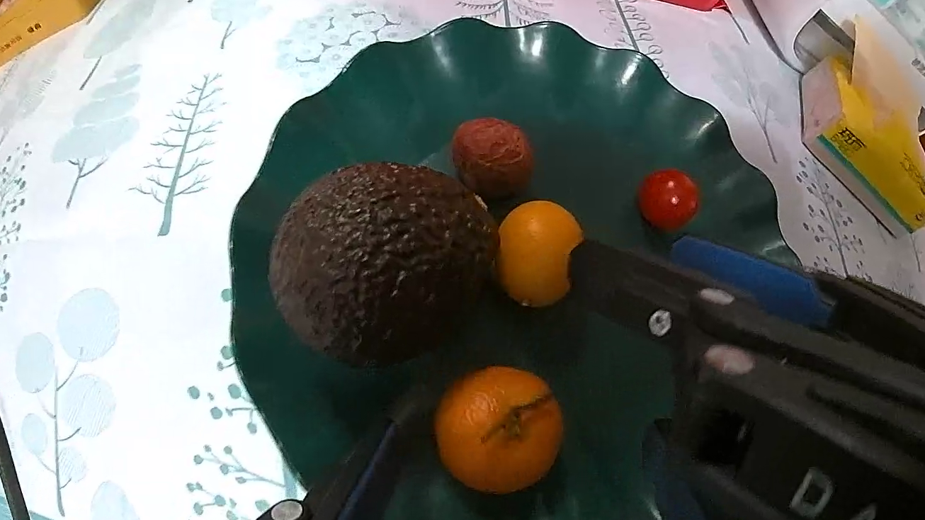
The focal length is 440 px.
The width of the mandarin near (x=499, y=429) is 39mm.
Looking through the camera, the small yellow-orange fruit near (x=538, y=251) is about 138mm away.
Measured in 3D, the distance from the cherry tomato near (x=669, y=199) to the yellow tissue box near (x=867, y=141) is 206mm.
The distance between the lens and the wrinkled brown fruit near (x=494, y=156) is 147mm.
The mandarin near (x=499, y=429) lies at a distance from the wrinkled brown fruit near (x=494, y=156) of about 93mm.
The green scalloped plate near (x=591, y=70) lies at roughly 189mm from the camera.
